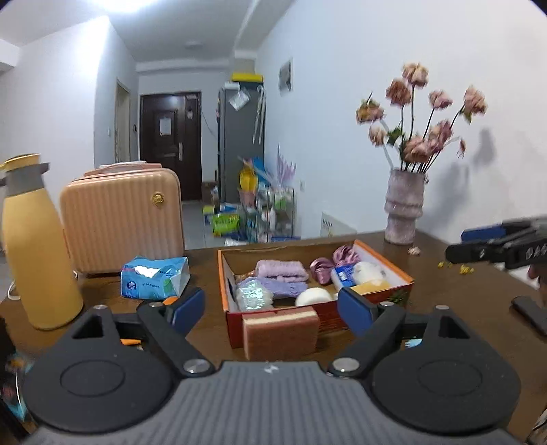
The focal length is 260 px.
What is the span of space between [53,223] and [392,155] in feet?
4.02

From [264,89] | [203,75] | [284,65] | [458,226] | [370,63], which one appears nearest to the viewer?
[458,226]

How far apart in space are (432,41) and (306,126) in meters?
1.29

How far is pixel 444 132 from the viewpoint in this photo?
21.85 inches

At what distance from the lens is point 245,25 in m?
2.31

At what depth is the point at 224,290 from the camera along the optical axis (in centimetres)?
37.8

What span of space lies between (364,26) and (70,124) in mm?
2732

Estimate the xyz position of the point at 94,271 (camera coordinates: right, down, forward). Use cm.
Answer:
(-42.5, 10.3, 49.6)

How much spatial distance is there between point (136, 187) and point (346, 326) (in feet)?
1.60

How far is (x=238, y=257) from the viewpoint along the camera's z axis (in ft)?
1.78

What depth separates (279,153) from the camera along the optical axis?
253.4 cm

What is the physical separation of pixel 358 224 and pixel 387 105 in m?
0.66

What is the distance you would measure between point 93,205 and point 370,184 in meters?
1.19

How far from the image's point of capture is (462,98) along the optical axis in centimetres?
60.8

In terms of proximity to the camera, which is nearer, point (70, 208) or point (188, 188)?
point (70, 208)

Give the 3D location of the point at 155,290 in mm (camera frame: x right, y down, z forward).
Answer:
(-222, 119, 440)

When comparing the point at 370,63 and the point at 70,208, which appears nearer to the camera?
the point at 70,208

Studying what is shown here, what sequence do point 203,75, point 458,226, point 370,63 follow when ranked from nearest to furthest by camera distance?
1. point 458,226
2. point 370,63
3. point 203,75

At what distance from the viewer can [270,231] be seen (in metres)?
2.29

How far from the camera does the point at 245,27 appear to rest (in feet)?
7.69

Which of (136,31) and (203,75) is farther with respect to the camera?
(203,75)

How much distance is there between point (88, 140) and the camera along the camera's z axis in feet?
6.55

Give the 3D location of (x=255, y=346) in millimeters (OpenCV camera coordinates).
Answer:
(-22, 154, 306)
